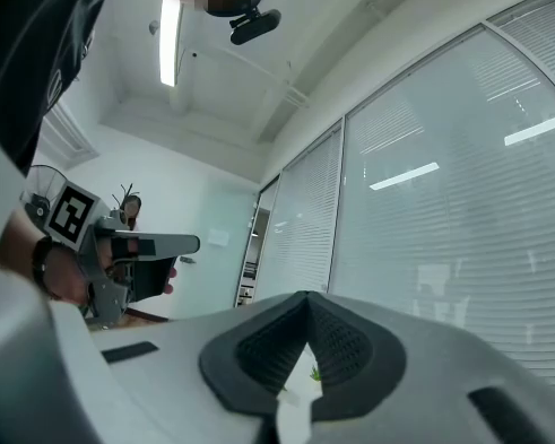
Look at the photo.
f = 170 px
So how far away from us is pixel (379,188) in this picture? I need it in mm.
Around 697 mm
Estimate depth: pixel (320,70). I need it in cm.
Around 171.4 cm
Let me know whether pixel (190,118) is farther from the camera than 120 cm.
Yes
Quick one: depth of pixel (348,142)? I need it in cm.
Around 100.9 cm
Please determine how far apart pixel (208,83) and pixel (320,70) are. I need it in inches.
Around 69.7 in
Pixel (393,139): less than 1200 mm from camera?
Yes
